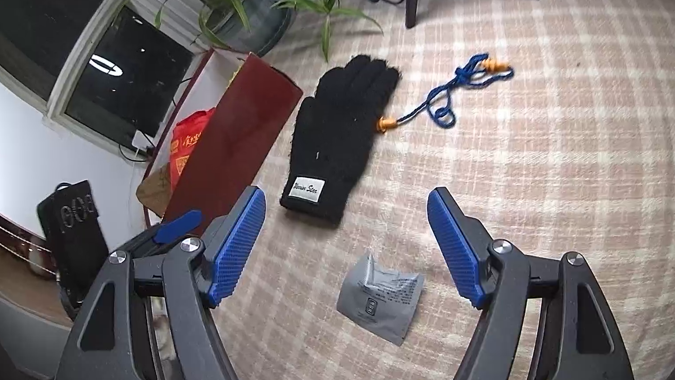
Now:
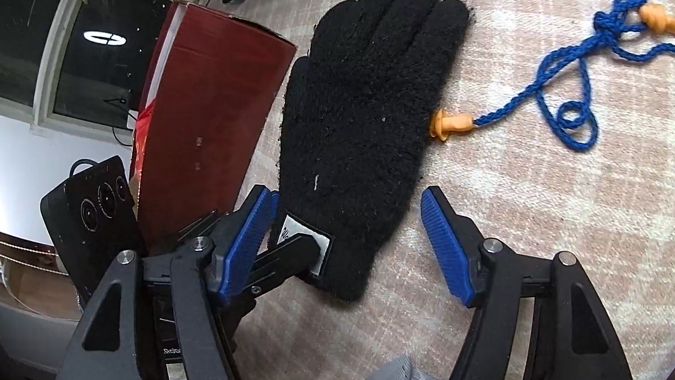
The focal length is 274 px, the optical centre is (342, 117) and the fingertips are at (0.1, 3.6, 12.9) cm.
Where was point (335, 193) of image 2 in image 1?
[327, 160]
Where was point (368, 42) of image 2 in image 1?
[349, 87]
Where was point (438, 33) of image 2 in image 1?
[383, 83]
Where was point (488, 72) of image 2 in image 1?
[405, 100]
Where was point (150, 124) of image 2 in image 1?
[205, 126]
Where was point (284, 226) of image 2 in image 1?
[295, 183]
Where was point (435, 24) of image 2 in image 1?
[382, 79]
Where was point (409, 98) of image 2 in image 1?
[368, 112]
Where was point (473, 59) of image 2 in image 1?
[399, 95]
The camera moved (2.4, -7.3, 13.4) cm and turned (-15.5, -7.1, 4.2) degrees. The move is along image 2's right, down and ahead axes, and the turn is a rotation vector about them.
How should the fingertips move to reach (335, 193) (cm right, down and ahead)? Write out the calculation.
In image 1: (327, 160)
Lens distortion: small
Corrected for the turn = (327, 160) rotated by (15.5, 7.1, -4.2) degrees = (362, 85)
Shift in y = 85 − 193 = -108 px
Pixels from centre = 85 − 117 = -32 px
Depth = (focal length × move down − pixels from centre × move ahead) / shift = (274 × (-7.3) − (-32) × 13.4) / (-108) = (-2000.2 − (-428.8)) / (-108) = -1571.4 / (-108) = 14.6 cm
Right of the camera = (x − centre x) × depth / focal length = (335 − 342) × 14.6 / 274 = -0.4 cm
Down from the camera = (y − centre y) × depth / focal length = (193 − 117) × 14.6 / 274 = 4.0 cm
Offset = (right, down, depth) − fingertips = (-0.4, 4.0, 14.6) − (0.1, 3.6, 12.9) = (-0.5, 0.4, 1.7) cm
Would the fingertips close on that exact spot? maybe
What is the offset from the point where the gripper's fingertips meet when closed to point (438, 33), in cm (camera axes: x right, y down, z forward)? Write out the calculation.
In image 1: (383, 83)
Lens distortion: too large to triangulate
Depth by eye ≈ 12.1 cm
Right of the camera ≈ 4.6 cm
Down from the camera ≈ -4.0 cm
Offset = (right, down, depth) − fingertips = (4.6, -4.0, 12.1) − (0.1, 3.6, 12.9) = (4.5, -7.6, -0.8) cm
Would the fingertips close on that exact spot? no
